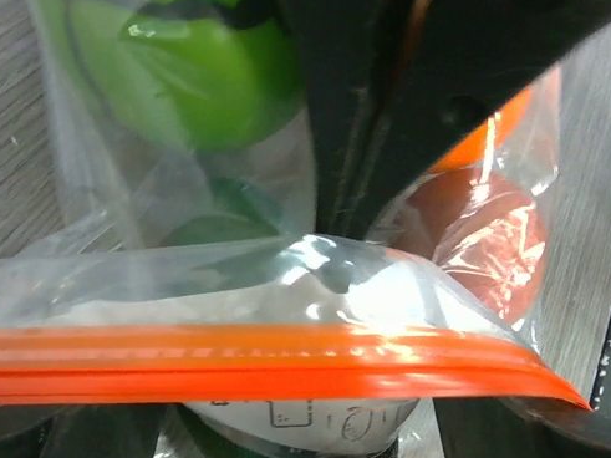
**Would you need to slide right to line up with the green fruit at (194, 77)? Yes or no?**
No

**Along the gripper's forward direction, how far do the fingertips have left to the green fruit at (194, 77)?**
Looks like 2.4 cm.

